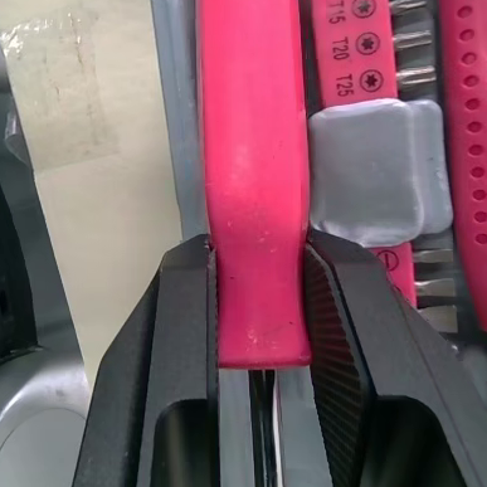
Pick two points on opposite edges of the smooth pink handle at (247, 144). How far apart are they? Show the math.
Actual size ≈ 2.0 cm
Edges: (201, 148), (307, 141)
Size in pixels = √((307 - 201)² + (148 - 141)²) = 106 px
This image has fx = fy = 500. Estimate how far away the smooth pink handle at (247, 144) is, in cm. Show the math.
Depth = focal length × actual size / size in pixels = 500 × 2.0 / 106 = 9.4 cm
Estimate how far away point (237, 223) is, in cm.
9.1
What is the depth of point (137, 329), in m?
0.071
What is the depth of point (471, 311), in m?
0.117
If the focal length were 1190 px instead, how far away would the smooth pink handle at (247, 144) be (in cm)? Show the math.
Depth = focal length × actual size / size in pixels = 1190 × 2.0 / 106 = 22.5 cm
